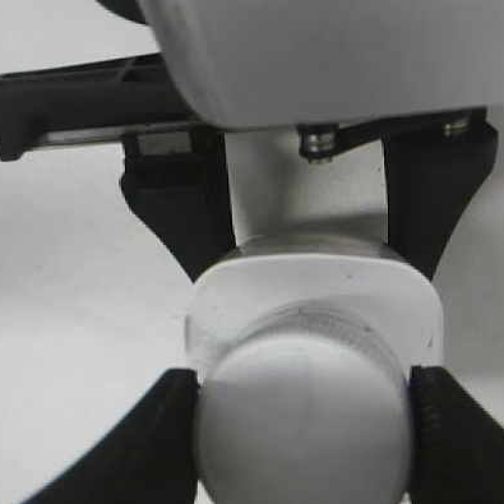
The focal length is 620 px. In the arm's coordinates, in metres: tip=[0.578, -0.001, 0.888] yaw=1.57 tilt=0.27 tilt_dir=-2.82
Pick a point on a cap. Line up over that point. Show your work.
Cap: at (303, 474)
Spot straight below the gripper: (305, 414)
Error right in the image ≈ 0.001 m
Error up in the image ≈ 0.000 m
Image right, in the arm's axes = (cos(yaw), sin(yaw)) = (cos(1.57), sin(1.57)) = (0.001, 1.000)
Image up, in the arm's axes = (-sin(yaw), cos(yaw)) = (-1.000, 0.001)
Move = error right × image right + error up × image up = 0.001 × (0.001, 1.000) + 0.000 × (-1.000, 0.001) = (0.000, 0.001) m
New position = tip + move = (0.578, -0.001) + (0.000, 0.001) = (0.578, 0.000) m
Length of the move = √(0.000² + 0.001²) = 0.001 m
Lined up already (within 0.02 m)? 0.001 < 0.02, so yes
